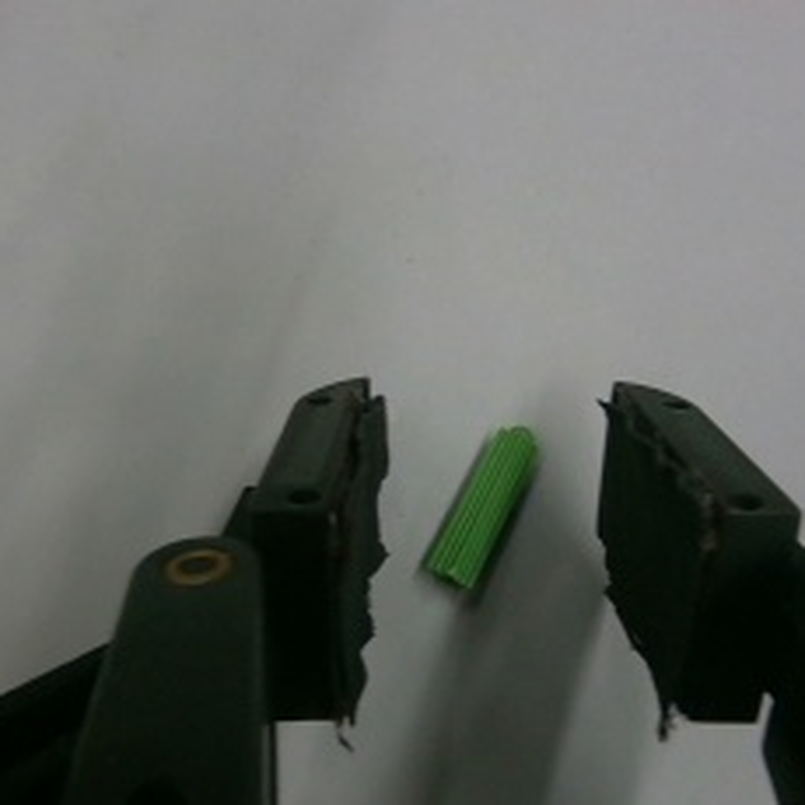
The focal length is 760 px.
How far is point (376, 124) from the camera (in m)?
0.136
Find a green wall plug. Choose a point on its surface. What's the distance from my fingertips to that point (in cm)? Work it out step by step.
Where the fingertips would meet: pixel (485, 471), depth ≈ 11.4 cm
Green wall plug: pixel (481, 512), depth ≈ 11.1 cm
Forward = object depth − fingertip depth = 11.1 − 11.4 = -0.3 cm
Right of the fingertips ≈ -0.1 cm
Down from the fingertips ≈ 0.6 cm
Total distance = √(forward² + right² + down²) = √((-0.3)² + (-0.1)² + 0.6²) = 0.7 cm
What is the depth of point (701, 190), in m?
0.136
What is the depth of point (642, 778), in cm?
10.3
